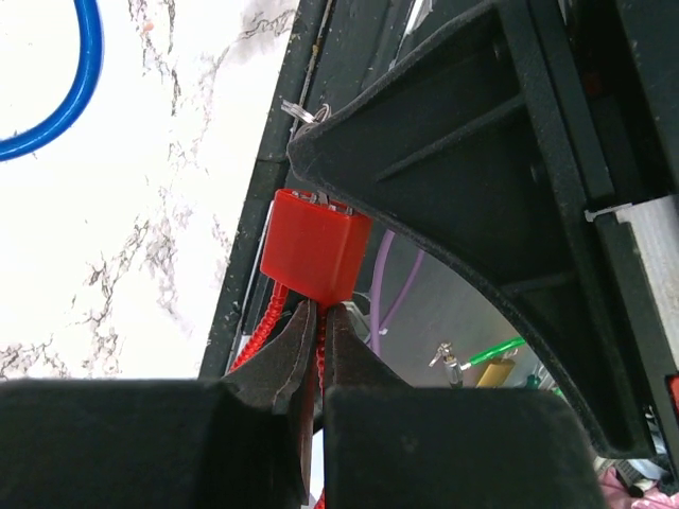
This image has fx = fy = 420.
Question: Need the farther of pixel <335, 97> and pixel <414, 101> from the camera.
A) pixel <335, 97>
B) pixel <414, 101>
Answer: A) pixel <335, 97>

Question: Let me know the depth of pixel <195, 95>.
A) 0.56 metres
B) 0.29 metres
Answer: B) 0.29 metres

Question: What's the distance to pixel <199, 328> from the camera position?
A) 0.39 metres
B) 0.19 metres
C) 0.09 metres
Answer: A) 0.39 metres

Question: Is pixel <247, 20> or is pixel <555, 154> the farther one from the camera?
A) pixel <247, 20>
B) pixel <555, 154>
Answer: A) pixel <247, 20>

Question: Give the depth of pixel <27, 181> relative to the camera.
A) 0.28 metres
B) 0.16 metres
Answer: A) 0.28 metres

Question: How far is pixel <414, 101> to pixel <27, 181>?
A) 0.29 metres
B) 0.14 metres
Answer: A) 0.29 metres

